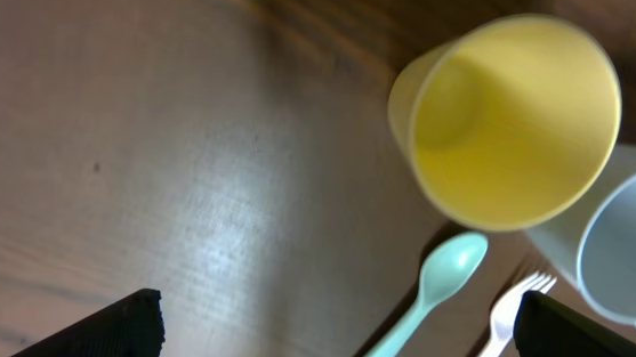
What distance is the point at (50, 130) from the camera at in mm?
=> 201
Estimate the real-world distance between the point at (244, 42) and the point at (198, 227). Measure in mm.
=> 108
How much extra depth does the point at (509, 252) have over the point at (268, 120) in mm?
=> 34
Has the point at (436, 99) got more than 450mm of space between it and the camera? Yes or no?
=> No.
